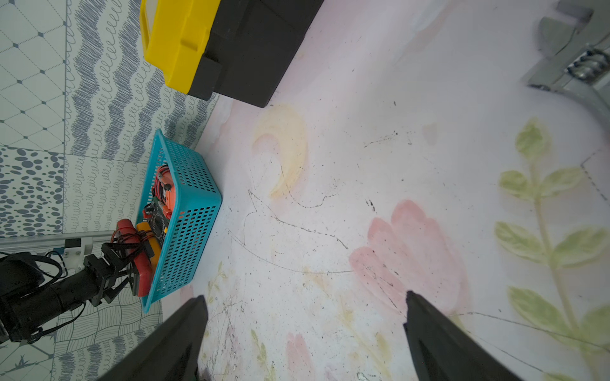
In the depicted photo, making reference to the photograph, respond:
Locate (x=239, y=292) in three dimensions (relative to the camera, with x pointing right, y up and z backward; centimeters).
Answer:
(-12.3, -19.4, -41.8)

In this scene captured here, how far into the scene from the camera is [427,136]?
0.668ft

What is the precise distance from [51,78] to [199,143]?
285mm

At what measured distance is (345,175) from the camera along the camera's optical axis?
265mm

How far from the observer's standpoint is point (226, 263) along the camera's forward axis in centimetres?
45.8

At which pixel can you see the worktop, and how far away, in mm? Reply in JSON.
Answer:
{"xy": [330, 197], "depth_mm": 278}

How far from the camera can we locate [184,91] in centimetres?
29.1

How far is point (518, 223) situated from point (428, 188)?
6.4 centimetres

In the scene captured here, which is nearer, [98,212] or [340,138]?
[340,138]

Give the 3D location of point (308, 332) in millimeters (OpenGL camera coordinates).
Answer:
(9, -185, -290)

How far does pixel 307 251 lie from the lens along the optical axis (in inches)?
11.86

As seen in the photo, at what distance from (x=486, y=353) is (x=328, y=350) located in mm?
251

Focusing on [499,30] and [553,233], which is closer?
[553,233]

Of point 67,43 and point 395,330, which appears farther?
point 67,43

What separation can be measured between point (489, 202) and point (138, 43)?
603 mm

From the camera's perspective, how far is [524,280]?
15.4cm

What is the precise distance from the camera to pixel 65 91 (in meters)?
0.433

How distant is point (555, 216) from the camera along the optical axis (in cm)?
14.6
